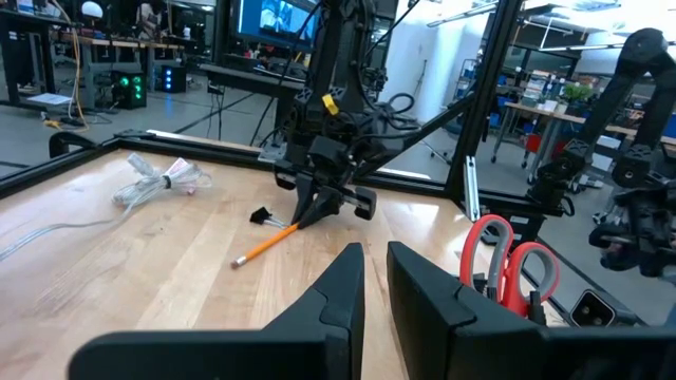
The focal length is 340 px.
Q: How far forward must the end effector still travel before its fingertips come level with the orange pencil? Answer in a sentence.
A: Measured along the approach axis, the fingertips are short of the orange pencil by 301 millimetres.
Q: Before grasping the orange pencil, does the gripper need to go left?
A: Yep
